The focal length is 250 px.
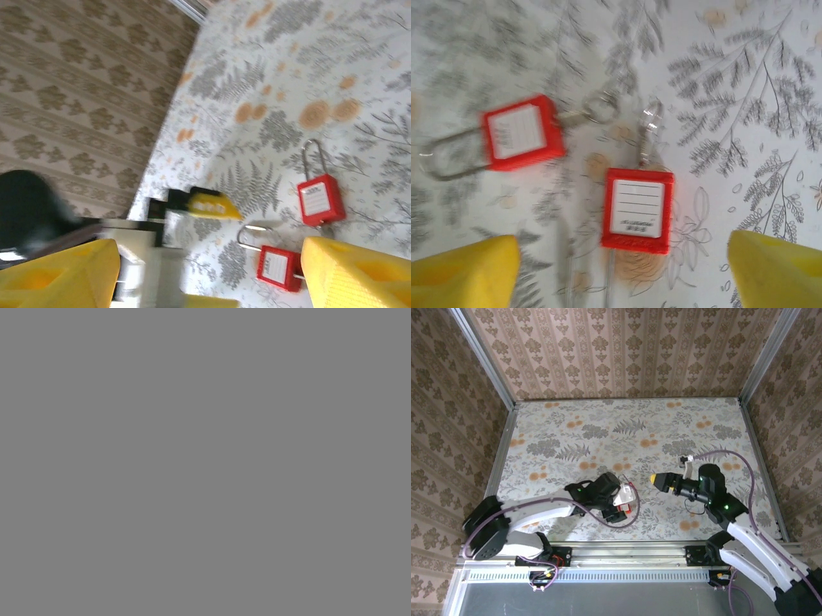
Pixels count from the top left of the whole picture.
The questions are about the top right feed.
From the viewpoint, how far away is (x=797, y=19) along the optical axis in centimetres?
15.8

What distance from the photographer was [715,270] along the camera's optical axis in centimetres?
14.8

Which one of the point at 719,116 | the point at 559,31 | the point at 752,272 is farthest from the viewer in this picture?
the point at 559,31

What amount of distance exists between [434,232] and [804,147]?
251 millimetres

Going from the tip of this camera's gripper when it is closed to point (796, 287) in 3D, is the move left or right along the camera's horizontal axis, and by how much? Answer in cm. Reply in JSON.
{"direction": "right", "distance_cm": 4.1}

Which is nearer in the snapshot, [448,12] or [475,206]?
[475,206]

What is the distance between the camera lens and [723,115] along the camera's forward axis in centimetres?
15.7

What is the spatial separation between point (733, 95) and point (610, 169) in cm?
9.1

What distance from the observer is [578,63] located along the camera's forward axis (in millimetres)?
174

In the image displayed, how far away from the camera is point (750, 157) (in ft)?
0.500

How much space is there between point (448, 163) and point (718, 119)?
18.9cm

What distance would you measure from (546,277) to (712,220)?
111 millimetres

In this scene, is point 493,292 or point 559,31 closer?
point 493,292

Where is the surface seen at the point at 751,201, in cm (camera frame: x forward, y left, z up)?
(15.0, -8.0, -2.8)

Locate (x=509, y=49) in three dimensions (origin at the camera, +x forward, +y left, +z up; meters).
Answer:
(0.183, 0.081, 0.077)

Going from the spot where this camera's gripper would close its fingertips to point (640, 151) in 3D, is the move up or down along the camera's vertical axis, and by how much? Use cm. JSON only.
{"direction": "up", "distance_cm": 3.6}

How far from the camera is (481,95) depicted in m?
0.182

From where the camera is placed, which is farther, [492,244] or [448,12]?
[448,12]

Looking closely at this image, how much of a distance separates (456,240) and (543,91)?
0.395ft

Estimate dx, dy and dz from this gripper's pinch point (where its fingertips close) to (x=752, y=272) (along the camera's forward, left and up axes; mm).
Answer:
(-16, -40, -3)

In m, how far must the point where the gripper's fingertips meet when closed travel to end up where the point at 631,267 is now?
0.071

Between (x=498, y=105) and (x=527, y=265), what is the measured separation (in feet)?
0.369

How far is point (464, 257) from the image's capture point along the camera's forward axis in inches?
2.91

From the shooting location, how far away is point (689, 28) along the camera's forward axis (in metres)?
0.166

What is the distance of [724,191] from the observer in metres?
0.152

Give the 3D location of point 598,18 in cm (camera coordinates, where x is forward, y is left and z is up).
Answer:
(17.6, 1.5, 9.7)

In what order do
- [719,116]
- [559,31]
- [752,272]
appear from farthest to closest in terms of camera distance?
[559,31]
[719,116]
[752,272]
